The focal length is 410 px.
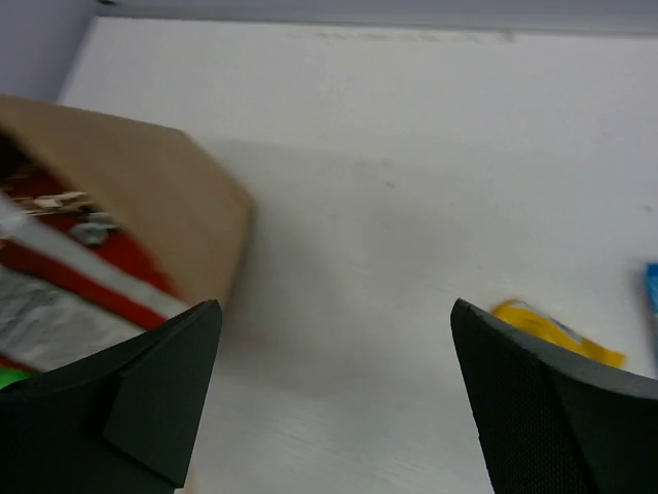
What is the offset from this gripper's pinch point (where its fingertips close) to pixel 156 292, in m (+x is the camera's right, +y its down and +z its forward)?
(-0.125, 0.010, 0.132)

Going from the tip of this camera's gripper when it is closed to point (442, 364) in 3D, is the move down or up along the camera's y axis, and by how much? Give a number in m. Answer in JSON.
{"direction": "down", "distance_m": 0.090}

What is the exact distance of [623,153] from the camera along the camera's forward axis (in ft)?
1.279

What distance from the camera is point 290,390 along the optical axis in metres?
0.426

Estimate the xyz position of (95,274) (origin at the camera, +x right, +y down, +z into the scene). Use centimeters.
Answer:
(-15.7, 1.3, 26.0)

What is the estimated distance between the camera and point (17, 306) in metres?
0.246

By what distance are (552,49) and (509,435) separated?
0.470m

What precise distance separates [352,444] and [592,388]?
0.367 m

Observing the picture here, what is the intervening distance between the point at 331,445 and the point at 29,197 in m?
0.329

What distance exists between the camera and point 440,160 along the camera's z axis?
441mm

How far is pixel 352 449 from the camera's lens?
39.4 centimetres

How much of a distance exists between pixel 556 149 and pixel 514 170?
0.150 feet

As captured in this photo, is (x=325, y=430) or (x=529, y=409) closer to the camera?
(x=529, y=409)

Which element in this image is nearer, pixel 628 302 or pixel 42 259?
pixel 42 259

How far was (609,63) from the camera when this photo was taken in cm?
41.5

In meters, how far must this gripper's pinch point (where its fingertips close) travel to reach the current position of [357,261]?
0.291

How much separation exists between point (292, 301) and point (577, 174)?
32.0cm

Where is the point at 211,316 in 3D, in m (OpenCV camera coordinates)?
(-0.044, 0.022, 0.141)

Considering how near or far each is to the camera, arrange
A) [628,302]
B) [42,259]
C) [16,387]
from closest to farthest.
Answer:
[16,387]
[42,259]
[628,302]

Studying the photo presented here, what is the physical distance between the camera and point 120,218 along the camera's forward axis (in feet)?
0.754

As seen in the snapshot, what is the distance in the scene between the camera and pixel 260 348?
17.57 inches

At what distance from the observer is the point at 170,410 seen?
106 mm

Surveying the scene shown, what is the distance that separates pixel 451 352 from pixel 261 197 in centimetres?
28.1

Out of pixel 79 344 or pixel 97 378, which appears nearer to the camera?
pixel 97 378

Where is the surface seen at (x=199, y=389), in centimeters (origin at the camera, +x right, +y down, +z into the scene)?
(-4.4, 4.3, 12.8)

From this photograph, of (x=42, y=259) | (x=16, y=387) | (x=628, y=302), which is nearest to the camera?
(x=16, y=387)

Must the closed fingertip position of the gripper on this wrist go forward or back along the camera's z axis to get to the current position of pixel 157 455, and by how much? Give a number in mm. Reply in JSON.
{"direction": "back", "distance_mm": 50}
